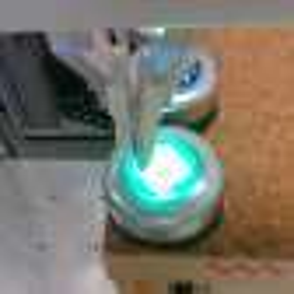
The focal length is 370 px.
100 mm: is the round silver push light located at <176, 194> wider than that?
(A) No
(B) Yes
(A) No
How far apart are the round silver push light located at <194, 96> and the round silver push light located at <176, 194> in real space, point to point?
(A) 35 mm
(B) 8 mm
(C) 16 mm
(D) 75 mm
(D) 75 mm
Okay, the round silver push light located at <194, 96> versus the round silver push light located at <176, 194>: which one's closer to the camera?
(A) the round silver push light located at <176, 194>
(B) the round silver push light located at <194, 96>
(A) the round silver push light located at <176, 194>
